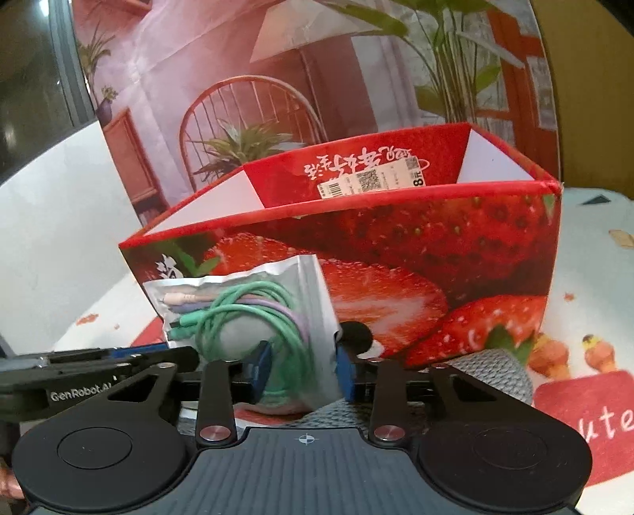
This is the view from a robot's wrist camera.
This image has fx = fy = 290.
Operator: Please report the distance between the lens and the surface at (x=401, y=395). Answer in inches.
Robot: 2.8
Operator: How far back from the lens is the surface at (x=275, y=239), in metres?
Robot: 0.159
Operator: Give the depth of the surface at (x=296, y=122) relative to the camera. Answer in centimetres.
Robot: 59.6
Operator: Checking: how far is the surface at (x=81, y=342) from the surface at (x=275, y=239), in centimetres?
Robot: 43.8
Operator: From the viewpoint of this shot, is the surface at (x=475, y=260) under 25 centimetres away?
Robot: Yes.
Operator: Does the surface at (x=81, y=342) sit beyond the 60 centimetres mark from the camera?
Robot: No.
